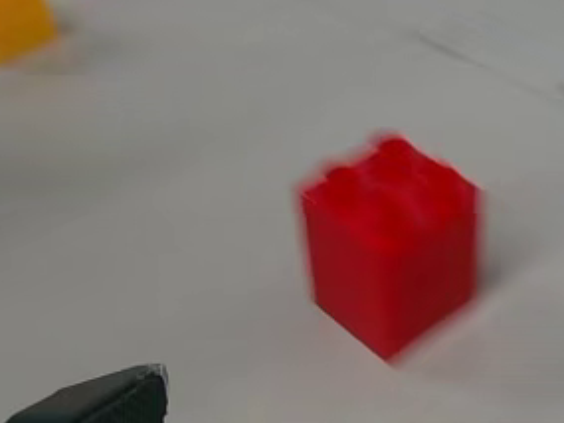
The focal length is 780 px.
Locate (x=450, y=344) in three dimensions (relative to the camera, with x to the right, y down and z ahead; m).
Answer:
(0.041, 0.033, 0.188)

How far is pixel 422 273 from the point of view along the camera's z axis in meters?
0.18

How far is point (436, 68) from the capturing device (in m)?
0.30

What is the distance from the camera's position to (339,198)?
0.599ft

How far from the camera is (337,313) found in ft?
0.65

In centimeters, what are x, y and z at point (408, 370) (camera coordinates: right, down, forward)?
(3.0, 3.8, 18.4)

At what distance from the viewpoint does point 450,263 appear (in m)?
0.18

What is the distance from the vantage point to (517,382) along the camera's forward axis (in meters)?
0.17

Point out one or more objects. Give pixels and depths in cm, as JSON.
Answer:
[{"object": "red cube", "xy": [392, 238], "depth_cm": 17.0}]

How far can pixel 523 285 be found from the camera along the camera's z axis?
0.20 metres

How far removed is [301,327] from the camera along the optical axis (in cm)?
20.1
